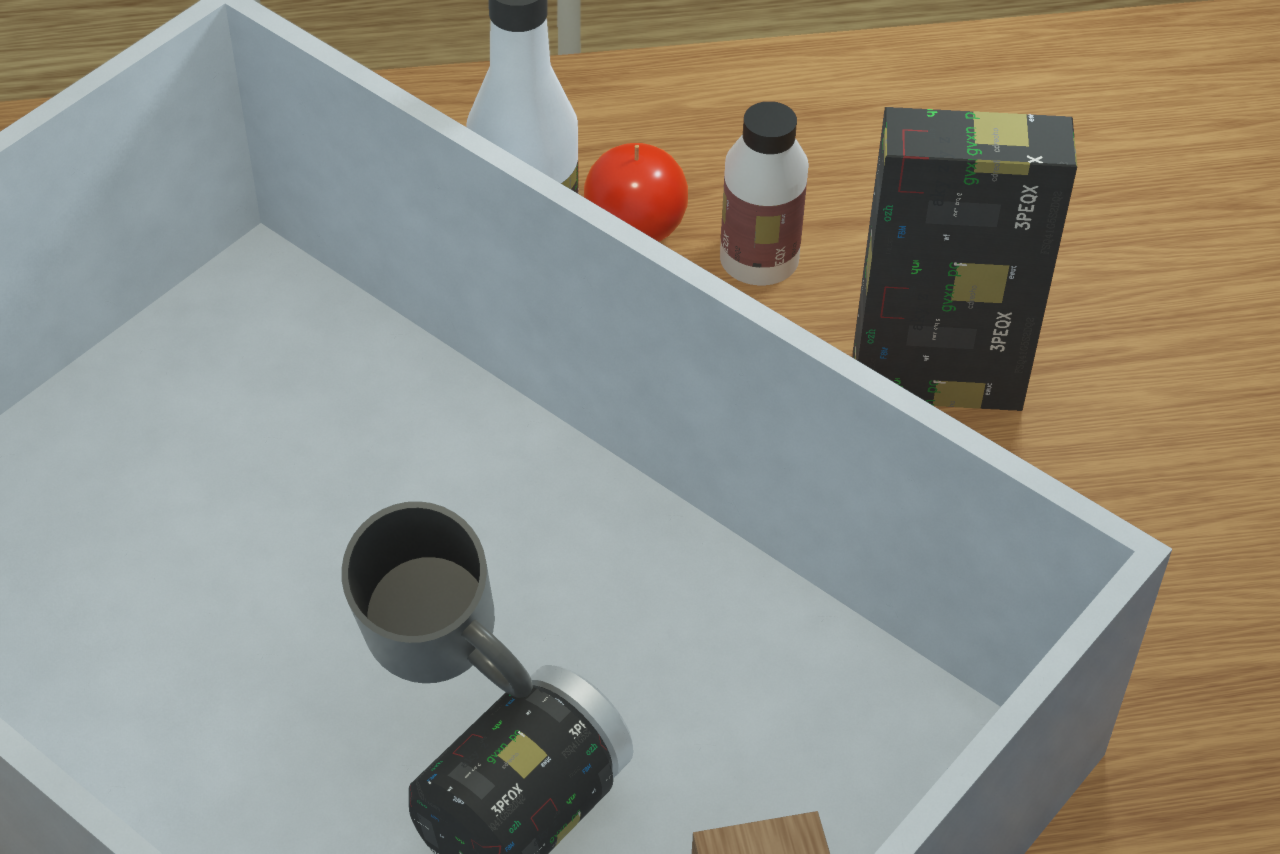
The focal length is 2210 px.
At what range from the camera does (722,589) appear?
1161 mm

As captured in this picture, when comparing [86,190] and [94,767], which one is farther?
[86,190]

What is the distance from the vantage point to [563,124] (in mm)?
1176

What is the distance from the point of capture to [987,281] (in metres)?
1.170

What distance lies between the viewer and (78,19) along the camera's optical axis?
9.152ft

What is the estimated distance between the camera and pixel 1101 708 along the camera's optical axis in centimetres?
103.3

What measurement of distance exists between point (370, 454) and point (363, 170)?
15.6cm

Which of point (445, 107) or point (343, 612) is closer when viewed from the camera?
point (343, 612)

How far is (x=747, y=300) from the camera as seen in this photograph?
1067mm

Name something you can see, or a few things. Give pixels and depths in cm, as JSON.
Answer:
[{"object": "bottle", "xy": [764, 197], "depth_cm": 125.4}, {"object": "jar", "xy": [523, 770], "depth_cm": 101.2}]

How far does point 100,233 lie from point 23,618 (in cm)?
22.1

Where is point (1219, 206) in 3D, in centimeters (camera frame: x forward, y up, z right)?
(135.8, 13.5, 35.6)

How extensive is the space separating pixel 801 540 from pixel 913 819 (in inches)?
11.09

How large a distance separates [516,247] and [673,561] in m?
0.185

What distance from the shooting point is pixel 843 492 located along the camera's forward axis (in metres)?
1.094

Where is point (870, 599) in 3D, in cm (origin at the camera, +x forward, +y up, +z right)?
(113.7, -8.9, 11.8)

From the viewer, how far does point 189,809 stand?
3.517ft
